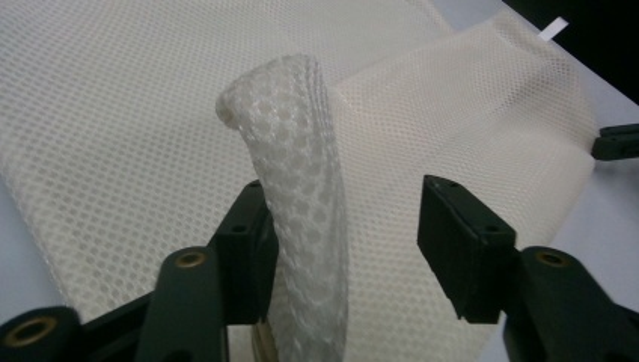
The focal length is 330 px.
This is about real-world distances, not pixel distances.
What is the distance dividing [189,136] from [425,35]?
25.7 centimetres

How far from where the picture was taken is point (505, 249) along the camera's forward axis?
7.1 cm

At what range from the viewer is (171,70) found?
0.655ft

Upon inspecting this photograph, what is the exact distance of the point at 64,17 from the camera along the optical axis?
195 millimetres

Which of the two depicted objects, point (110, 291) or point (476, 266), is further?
point (110, 291)

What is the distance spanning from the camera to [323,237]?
80 mm

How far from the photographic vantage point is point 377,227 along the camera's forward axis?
0.186m

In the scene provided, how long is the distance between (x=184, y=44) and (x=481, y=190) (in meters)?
0.225

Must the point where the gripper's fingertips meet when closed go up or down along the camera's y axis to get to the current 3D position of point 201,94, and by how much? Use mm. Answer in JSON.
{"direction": "up", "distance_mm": 60}

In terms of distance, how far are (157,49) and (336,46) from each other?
0.134 meters

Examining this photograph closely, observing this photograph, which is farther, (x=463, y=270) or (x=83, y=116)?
(x=83, y=116)

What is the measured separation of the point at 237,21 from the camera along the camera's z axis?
244mm

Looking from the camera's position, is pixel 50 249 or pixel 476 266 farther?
pixel 50 249

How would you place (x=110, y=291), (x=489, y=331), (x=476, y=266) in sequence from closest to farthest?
(x=476, y=266)
(x=110, y=291)
(x=489, y=331)

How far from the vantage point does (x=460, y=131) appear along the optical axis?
0.845 feet

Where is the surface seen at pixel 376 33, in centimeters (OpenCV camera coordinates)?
(5.1, -13.3, 29.6)

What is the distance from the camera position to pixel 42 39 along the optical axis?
181 millimetres

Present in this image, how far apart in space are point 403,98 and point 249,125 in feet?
0.650

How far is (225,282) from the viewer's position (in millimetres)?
74

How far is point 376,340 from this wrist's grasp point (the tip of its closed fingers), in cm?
7.9

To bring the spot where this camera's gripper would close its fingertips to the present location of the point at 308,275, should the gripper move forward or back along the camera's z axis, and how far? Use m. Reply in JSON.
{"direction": "back", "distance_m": 0.033}

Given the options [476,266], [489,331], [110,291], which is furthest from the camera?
[489,331]

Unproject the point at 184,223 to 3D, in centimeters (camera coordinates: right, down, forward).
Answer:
(-6.4, 2.0, 15.4)

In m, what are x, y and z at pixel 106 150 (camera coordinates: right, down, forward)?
(-0.106, -0.015, 0.161)

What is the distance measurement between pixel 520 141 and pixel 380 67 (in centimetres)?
13.5

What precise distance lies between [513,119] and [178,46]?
0.274 meters

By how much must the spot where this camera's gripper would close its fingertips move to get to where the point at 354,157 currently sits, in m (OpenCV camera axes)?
(0.013, -0.023, 0.097)
